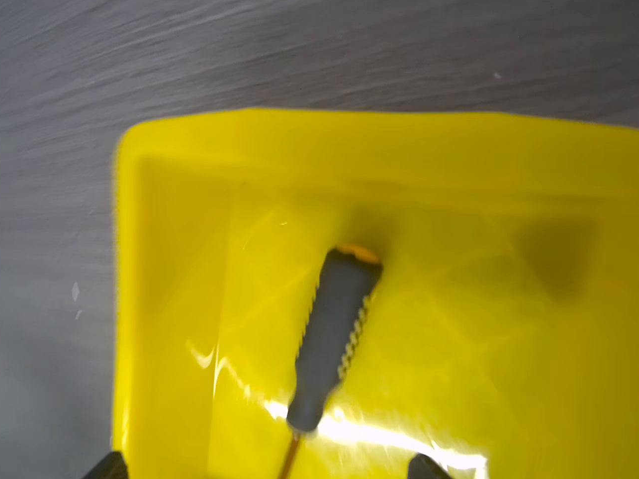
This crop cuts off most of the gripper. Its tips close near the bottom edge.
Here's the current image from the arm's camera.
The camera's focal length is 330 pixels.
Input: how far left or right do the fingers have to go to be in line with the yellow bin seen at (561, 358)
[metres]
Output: That's 0.114 m to the right.
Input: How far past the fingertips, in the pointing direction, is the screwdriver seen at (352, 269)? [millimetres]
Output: Something like 66 mm.
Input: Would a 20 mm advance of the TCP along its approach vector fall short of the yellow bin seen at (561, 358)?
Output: yes
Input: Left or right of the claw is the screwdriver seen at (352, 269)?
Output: It's right for the screwdriver seen at (352, 269).
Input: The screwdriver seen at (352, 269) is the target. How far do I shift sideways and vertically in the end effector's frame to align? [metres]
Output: It's 0.035 m to the right and 0.026 m up.
